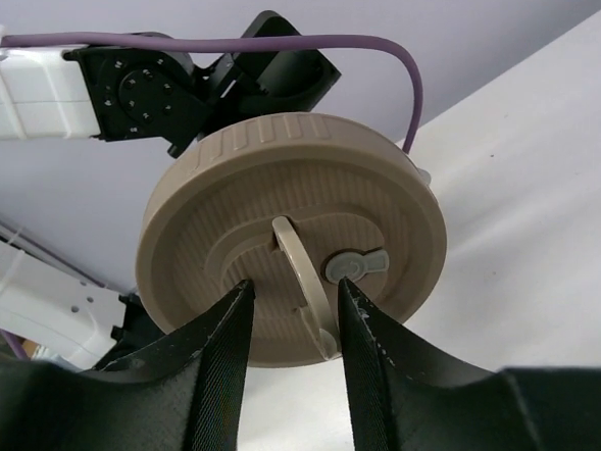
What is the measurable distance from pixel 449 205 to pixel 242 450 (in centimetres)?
33.5

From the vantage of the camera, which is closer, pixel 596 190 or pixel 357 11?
pixel 596 190

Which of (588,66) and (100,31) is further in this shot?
(100,31)

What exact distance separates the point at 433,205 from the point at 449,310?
253 millimetres

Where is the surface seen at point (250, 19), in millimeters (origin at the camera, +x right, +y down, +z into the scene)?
(-65, -266, 521)

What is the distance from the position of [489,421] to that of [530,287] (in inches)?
13.12

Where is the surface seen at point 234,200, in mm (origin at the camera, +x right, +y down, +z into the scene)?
(-22, -8, 131)

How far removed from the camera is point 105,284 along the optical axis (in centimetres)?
76.2

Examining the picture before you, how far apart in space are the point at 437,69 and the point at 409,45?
0.058 metres

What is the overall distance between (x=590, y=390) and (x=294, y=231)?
102 millimetres

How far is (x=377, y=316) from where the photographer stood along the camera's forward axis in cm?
10.6

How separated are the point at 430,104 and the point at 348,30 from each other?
0.557 feet

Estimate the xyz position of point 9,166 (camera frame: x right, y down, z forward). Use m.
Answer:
(-0.443, -0.089, 0.608)

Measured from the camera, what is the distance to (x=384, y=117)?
0.616m

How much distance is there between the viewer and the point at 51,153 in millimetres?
601

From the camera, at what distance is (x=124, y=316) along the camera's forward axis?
1.325ft

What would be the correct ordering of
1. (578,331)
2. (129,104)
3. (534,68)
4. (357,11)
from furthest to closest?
(357,11) > (534,68) > (578,331) > (129,104)

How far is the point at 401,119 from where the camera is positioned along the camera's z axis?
24.32 inches

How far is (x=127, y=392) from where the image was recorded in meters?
0.044

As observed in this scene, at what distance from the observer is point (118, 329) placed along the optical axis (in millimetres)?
387

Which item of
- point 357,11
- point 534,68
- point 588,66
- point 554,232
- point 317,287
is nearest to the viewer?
point 317,287

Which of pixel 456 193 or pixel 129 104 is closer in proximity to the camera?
pixel 129 104

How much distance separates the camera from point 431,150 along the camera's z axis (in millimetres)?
512
